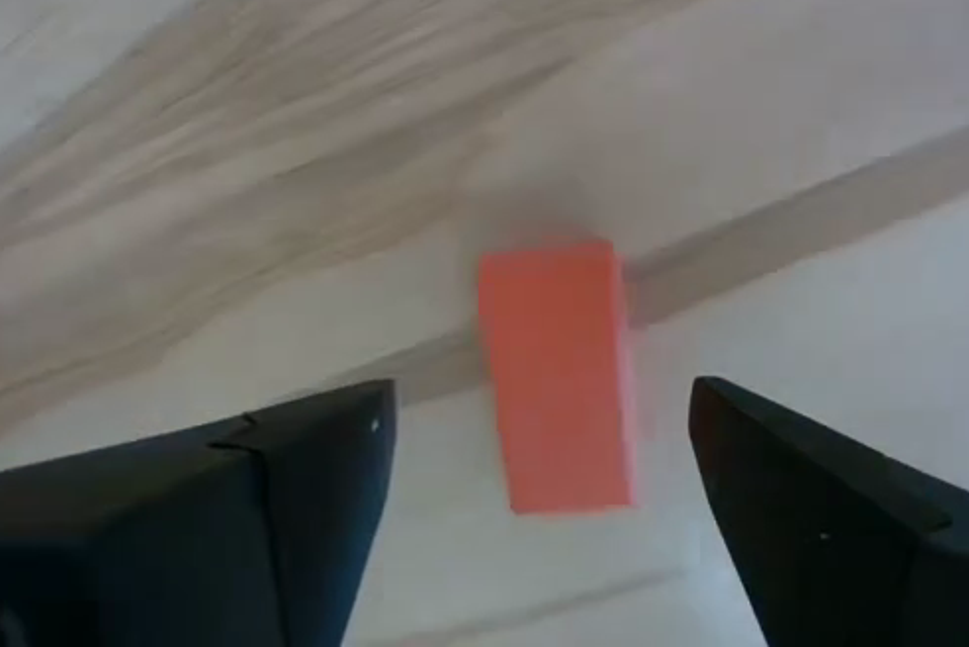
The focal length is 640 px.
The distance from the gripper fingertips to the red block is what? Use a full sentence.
Right now, the red block is 3.1 cm from the gripper tips.
